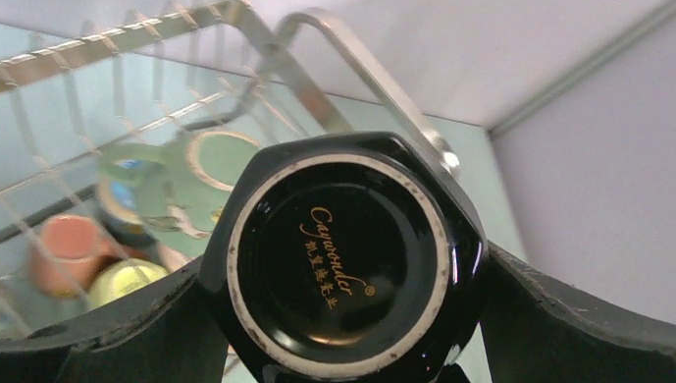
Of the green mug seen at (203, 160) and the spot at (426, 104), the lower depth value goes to the green mug seen at (203, 160).
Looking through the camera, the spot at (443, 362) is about 10 cm away.
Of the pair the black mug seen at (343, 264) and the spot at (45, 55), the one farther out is the spot at (45, 55).
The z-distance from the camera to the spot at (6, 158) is 57 cm.
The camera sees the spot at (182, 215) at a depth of 26 cm.
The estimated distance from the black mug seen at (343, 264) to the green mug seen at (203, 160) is 17 cm.
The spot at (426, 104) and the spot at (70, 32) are 69 cm apart.
